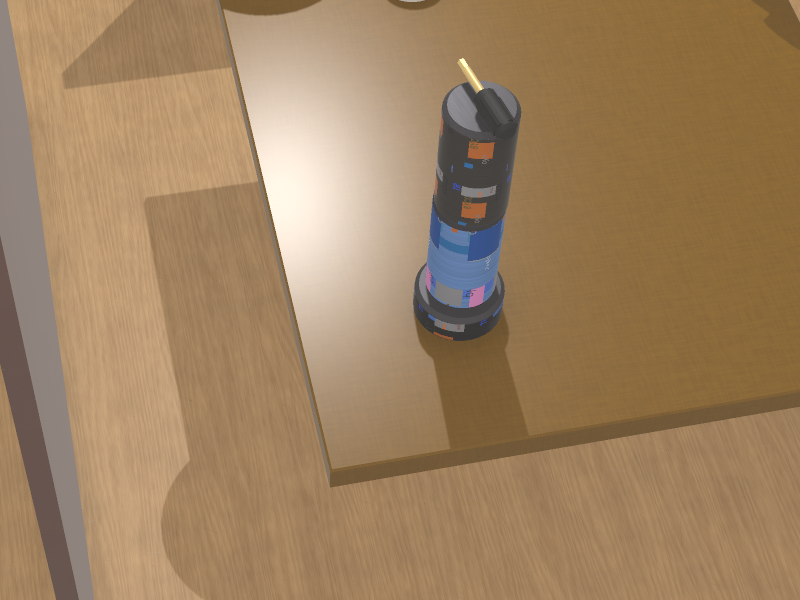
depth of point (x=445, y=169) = 1.51 metres.
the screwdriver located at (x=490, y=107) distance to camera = 1.45 metres.
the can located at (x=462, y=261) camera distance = 1.59 metres.
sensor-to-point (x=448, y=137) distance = 1.48 metres.
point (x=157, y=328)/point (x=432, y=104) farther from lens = Point (x=157, y=328).
